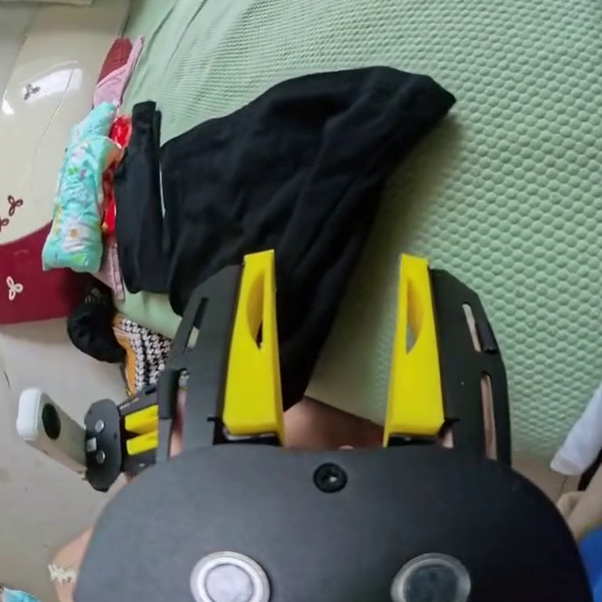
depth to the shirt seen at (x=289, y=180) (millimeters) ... 261
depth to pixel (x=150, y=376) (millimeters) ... 951
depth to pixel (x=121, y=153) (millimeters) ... 727
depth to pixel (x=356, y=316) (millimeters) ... 233
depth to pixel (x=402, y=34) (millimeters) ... 143
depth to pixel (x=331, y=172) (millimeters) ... 181
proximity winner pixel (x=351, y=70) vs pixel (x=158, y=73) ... pixel (x=351, y=70)
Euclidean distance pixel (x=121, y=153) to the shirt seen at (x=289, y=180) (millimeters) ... 818
